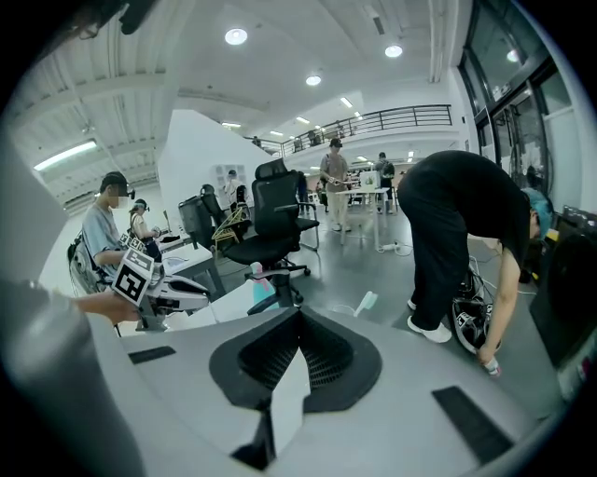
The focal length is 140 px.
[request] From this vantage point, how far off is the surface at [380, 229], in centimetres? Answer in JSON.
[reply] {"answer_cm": 239.7}
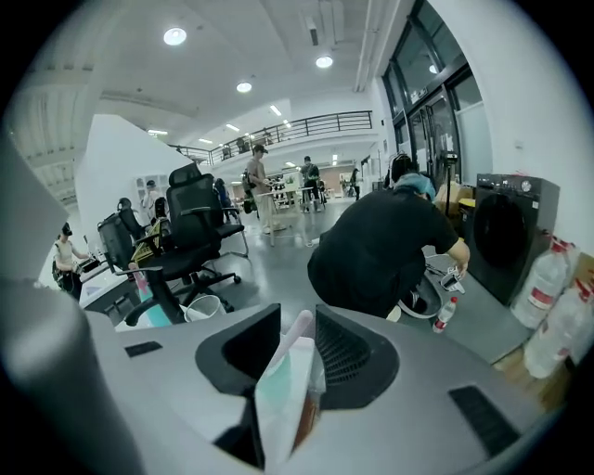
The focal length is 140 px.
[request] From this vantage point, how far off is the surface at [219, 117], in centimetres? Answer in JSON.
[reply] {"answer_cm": 490.1}
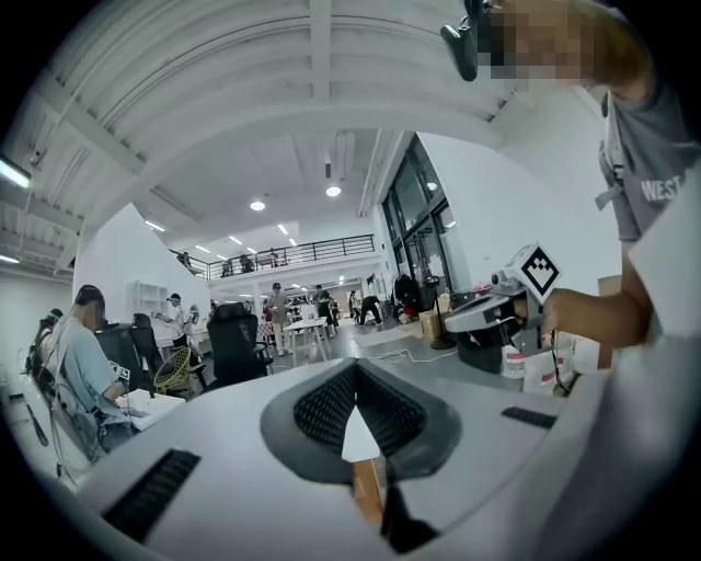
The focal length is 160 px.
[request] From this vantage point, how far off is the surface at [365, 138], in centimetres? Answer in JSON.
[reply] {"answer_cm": 378.7}
